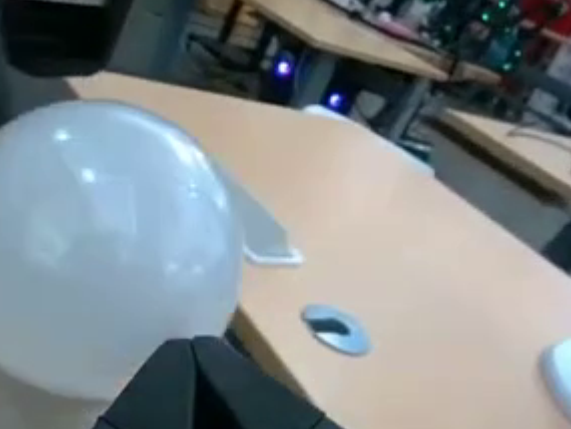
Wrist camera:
globe visible? -> Yes
Which one's nearer, the spot at (343, 205) or the spot at (361, 45)? Answer in a sentence. -> Depth-wise, of the spot at (343, 205) and the spot at (361, 45), the nearer is the spot at (343, 205).
